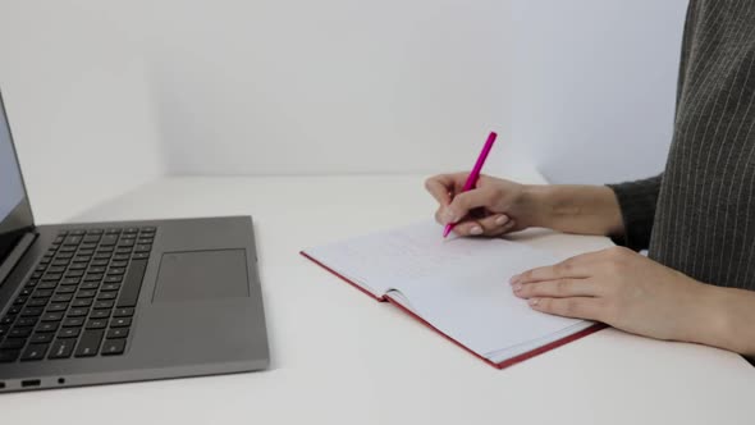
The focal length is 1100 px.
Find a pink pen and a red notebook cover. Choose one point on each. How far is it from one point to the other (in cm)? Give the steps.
Pink pen: pixel (475, 174), depth: about 113.3 cm
Red notebook cover: pixel (453, 341), depth: about 90.8 cm
Offset in the image plane: about 15.0 cm
Depth offset = 113.3 - 90.8 = 22.5 cm
Straight-line distance = sqrt(offset in the image plane^2 + depth offset^2) = sqrt(15.0^2 + 22.5^2) = 27.0 cm
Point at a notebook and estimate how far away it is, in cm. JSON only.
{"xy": [453, 287], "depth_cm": 97.5}
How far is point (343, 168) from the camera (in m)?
1.380
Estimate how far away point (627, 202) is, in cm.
115.7
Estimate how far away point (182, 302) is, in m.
0.945
